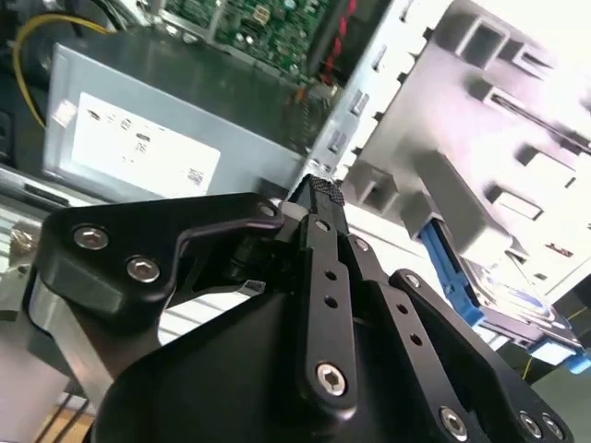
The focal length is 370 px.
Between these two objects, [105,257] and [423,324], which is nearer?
[105,257]

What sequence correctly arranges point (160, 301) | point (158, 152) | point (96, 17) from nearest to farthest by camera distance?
point (160, 301)
point (158, 152)
point (96, 17)

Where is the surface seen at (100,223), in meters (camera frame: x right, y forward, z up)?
(-0.041, 0.077, -0.001)

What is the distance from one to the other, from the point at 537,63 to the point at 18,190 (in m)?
0.394

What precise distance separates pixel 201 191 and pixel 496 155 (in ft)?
0.959

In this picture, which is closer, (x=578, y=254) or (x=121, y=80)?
(x=121, y=80)

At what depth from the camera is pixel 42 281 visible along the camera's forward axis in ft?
0.228

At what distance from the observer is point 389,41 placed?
15.9 centimetres

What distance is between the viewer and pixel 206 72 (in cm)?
25.1

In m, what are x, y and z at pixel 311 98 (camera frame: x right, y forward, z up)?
(0.014, 0.293, 0.097)

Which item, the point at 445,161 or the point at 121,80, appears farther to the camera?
the point at 445,161

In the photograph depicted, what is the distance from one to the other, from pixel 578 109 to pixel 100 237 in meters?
0.409

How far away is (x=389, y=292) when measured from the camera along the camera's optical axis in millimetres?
98

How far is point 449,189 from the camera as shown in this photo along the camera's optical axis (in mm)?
310

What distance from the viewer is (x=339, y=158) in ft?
0.628

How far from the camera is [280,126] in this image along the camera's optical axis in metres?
0.229

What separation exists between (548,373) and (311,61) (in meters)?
2.178

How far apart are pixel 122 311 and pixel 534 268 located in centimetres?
49.8

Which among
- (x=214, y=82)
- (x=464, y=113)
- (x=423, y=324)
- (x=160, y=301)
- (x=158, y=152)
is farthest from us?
(x=464, y=113)

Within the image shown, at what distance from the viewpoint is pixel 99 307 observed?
6.7 centimetres

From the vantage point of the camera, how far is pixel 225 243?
102mm

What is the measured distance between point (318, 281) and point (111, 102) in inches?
6.60

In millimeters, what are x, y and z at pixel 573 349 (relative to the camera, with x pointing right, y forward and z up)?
(218, 282, -101)
